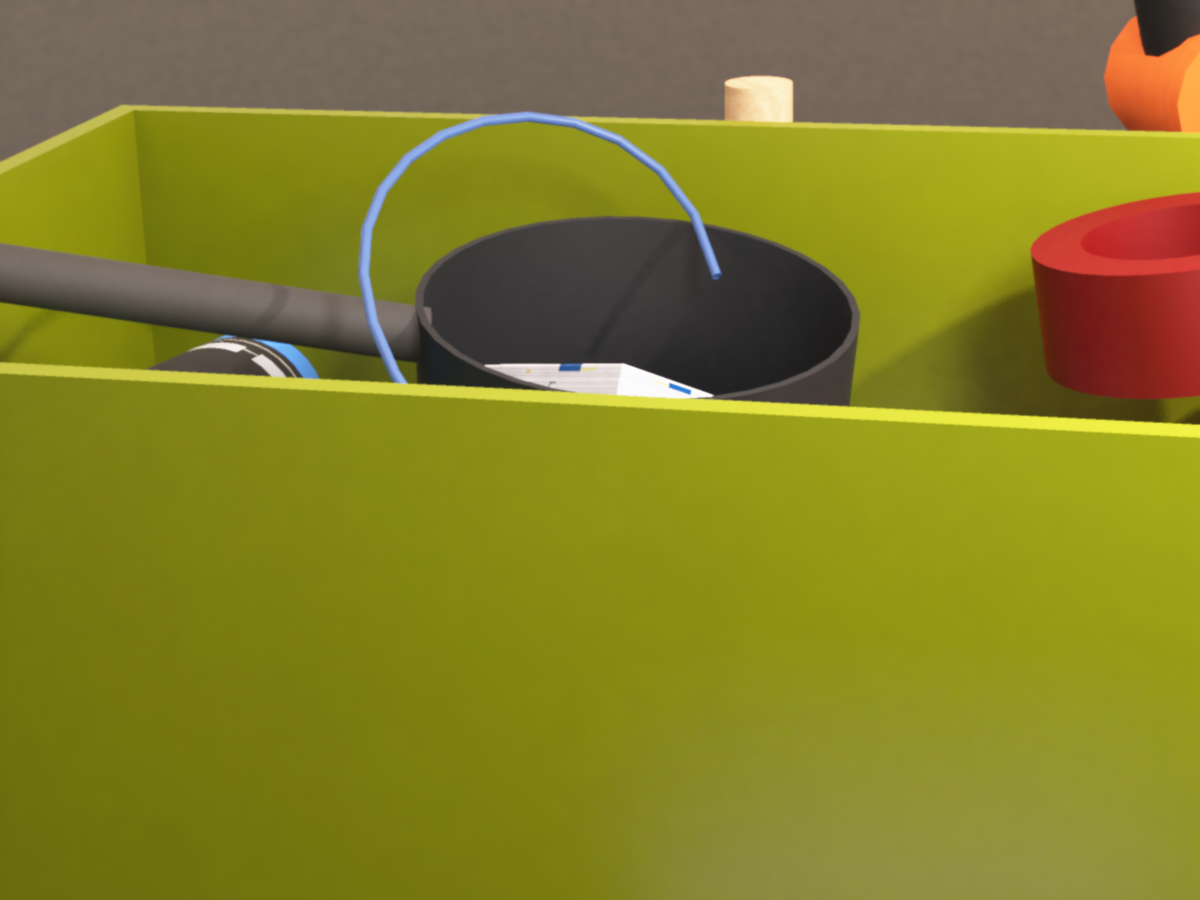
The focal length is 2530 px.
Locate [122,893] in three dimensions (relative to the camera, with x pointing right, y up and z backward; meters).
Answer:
(-0.155, -0.144, -0.820)

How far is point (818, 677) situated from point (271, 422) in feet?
0.585

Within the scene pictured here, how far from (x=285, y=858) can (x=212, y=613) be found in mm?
84

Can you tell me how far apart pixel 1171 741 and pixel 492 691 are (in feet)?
0.656

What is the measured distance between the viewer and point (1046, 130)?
1.065 metres

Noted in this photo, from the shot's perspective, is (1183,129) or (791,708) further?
(1183,129)

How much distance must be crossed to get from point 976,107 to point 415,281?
1.163 m

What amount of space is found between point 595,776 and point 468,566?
0.247 feet

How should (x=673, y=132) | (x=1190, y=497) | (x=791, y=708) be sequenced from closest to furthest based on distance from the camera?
(x=1190, y=497) < (x=791, y=708) < (x=673, y=132)

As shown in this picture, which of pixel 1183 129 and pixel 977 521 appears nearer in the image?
pixel 977 521

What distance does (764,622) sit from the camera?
0.734 metres

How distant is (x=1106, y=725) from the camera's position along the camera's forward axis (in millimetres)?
718

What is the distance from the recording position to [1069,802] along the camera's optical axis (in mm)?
729

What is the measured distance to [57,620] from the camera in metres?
0.793

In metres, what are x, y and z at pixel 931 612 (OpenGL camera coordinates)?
(0.094, -0.046, -0.720)

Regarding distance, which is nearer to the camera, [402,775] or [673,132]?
[402,775]

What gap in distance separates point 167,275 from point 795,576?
1.028 ft

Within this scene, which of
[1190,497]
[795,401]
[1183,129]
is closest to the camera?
[1190,497]

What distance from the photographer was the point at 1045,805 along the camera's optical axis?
731mm

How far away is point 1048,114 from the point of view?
217.8cm

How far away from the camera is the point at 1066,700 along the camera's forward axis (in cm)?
71.9

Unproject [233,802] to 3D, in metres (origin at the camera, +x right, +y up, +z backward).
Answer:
(-0.116, -0.111, -0.799)

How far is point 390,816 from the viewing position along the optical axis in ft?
2.579
